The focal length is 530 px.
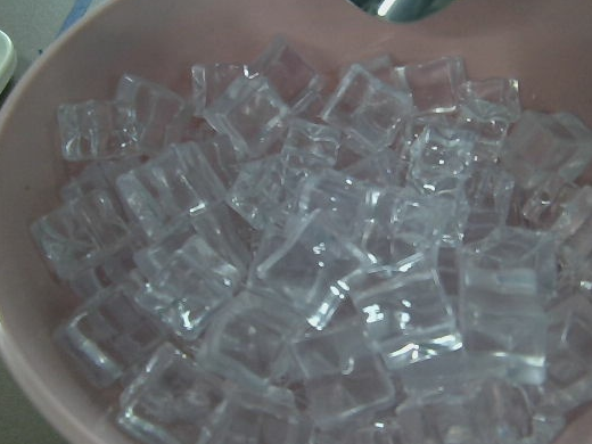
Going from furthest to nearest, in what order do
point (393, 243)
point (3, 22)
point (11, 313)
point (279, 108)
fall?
point (3, 22)
point (279, 108)
point (393, 243)
point (11, 313)

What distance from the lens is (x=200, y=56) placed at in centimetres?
21.0

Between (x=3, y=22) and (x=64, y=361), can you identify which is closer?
(x=64, y=361)

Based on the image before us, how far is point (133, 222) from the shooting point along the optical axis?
0.17 m

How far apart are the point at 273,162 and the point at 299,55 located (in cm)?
6.2

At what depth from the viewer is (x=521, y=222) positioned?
0.18m

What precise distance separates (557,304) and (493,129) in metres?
0.07

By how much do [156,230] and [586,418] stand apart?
132mm

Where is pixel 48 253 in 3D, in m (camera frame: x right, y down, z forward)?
(-0.070, 0.009, 0.151)

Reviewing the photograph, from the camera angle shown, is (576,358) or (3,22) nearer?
(576,358)

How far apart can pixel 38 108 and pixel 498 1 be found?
0.17m

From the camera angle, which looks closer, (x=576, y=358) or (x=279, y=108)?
(x=576, y=358)

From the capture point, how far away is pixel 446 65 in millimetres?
214

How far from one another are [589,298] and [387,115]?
9.2 cm

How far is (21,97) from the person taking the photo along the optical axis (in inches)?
6.19

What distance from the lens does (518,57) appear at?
7.95 inches

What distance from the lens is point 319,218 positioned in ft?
0.52

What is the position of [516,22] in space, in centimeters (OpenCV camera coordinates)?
(8.2, -7.5, 19.7)

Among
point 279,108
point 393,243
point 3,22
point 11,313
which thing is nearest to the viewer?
point 11,313

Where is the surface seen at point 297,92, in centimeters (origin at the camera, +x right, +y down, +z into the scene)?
(0.1, -5.3, 21.6)

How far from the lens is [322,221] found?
157mm

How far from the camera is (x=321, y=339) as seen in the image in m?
0.14

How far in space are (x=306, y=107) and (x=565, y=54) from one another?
95 millimetres
